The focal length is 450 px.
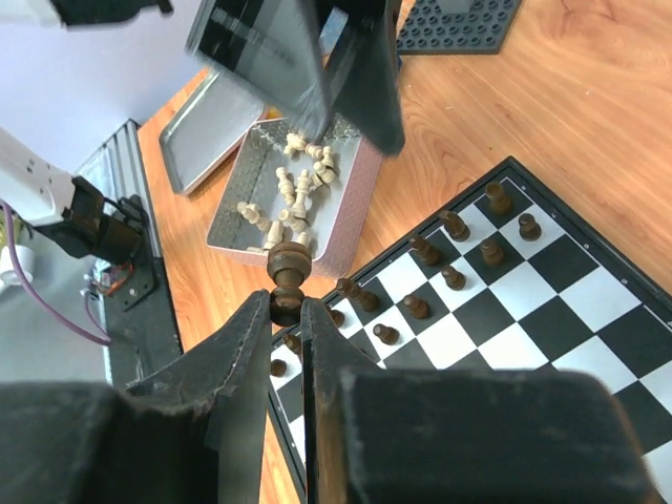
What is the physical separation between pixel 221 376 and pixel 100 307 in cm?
66.5

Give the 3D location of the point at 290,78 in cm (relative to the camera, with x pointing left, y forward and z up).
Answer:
(2.1, 20.4, 7.9)

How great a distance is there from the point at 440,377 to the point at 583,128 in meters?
0.440

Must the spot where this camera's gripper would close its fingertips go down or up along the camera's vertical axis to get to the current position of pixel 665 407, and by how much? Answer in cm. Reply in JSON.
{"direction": "down", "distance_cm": 7.9}

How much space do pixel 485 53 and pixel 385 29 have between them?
27.1 centimetres

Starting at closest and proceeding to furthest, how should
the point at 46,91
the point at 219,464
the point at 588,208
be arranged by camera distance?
1. the point at 219,464
2. the point at 588,208
3. the point at 46,91

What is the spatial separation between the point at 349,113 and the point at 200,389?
23.1 centimetres

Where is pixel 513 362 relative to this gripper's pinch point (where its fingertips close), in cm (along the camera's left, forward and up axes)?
(-14.7, 19.2, -6.4)

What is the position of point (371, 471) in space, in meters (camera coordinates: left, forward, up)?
(-0.002, 0.030, -0.015)

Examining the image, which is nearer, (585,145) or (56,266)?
(585,145)

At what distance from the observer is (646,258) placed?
345 mm

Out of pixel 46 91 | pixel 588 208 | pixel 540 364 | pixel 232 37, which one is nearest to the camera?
pixel 232 37

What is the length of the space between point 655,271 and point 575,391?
0.371 metres

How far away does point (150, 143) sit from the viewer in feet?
2.517

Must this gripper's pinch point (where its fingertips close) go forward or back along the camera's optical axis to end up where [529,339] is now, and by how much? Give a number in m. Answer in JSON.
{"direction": "forward", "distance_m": 0.194}

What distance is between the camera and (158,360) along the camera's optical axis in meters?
0.547

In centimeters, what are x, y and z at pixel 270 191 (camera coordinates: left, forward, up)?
(8.3, 55.8, 7.5)

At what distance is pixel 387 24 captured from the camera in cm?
25.9

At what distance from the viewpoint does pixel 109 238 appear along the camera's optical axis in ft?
1.983

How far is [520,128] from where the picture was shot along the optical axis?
0.434m

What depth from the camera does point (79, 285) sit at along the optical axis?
2.295ft

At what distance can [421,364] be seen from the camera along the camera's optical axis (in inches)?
14.66

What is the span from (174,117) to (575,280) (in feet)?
2.106

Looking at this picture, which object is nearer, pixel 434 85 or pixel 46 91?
pixel 434 85

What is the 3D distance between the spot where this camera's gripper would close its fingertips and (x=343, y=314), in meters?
0.281

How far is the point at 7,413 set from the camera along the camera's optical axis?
0.031 m

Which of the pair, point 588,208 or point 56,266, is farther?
point 56,266
